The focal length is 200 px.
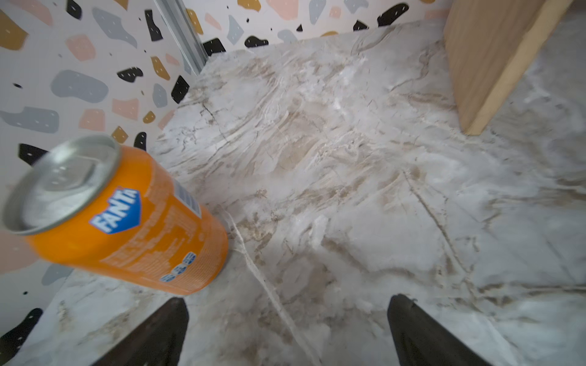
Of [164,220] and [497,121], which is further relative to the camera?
[497,121]

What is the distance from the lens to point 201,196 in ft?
0.763

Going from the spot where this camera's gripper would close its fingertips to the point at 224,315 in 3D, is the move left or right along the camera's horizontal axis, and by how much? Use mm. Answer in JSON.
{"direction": "left", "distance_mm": 51}

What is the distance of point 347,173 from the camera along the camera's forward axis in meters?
0.208

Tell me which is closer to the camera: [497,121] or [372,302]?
[372,302]

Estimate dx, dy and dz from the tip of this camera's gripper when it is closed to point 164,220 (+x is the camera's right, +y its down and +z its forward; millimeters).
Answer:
(-69, -35, 18)

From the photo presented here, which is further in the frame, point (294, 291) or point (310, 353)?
point (294, 291)

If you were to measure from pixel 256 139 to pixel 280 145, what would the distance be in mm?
37

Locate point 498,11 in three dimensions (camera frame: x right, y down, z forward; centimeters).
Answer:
(17.7, -14.2, 17.5)

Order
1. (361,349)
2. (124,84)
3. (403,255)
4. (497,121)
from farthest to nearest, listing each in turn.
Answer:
(124,84) > (497,121) > (403,255) > (361,349)

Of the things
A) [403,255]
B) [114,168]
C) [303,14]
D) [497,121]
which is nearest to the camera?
[114,168]

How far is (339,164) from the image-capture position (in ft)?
0.706

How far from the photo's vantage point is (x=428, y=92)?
24.4 cm

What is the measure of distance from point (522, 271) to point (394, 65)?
26.0 centimetres

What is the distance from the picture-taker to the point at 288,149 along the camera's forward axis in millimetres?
243

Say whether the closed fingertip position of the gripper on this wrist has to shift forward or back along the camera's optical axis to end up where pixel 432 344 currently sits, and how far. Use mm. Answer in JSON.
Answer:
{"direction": "back", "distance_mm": 27}

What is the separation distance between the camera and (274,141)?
0.835ft

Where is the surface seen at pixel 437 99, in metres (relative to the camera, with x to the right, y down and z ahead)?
(0.170, -0.098, 0.235)

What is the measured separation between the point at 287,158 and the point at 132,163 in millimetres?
154

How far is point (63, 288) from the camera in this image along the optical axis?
0.657ft

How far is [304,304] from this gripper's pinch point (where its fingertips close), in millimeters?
67

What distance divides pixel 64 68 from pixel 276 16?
0.327m

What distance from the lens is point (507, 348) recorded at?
0.120 meters

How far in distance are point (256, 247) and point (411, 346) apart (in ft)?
0.428

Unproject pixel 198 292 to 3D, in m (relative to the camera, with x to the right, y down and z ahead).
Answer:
(-0.076, 0.080, 0.174)

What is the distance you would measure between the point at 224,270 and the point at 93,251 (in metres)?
0.101

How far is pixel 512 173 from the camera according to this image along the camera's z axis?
0.174 meters
